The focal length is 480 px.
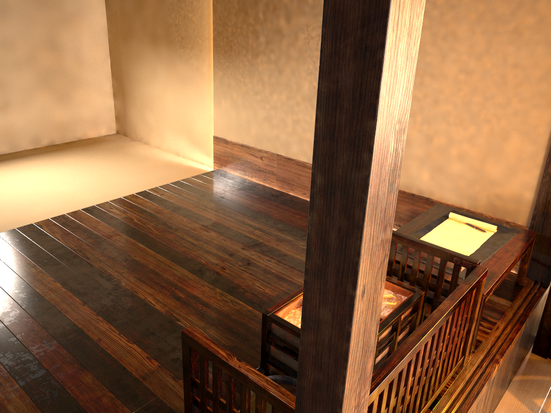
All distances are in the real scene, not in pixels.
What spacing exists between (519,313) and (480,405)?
69 cm

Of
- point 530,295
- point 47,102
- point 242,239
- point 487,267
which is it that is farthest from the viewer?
point 47,102

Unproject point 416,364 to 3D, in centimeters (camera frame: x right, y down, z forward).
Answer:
(49, 59, 164)

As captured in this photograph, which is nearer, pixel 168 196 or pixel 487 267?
pixel 487 267

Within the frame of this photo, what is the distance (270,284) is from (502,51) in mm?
1876

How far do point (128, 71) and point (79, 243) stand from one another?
2750 mm

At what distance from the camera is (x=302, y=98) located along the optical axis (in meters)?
3.74

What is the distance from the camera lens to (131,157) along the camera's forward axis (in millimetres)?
4947

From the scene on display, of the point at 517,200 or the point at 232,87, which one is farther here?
the point at 232,87

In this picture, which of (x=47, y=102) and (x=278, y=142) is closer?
(x=278, y=142)

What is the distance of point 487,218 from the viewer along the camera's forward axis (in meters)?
2.91

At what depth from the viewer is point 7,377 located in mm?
2001

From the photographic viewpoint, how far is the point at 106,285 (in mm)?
2670

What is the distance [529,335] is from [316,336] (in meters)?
2.40

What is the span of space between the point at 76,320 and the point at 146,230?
1015mm

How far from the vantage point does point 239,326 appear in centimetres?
238

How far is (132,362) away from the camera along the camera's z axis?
6.93ft

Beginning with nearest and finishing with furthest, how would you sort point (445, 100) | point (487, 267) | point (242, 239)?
point (487, 267), point (445, 100), point (242, 239)

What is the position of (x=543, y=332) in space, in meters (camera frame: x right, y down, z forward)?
(1.61, 0.84, 2.86)

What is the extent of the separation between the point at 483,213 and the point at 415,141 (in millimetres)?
633

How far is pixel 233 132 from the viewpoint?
4.35m

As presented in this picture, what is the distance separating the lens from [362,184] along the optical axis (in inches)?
28.9

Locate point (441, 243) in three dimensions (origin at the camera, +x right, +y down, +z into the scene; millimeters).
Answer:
(889, 274, 2555)
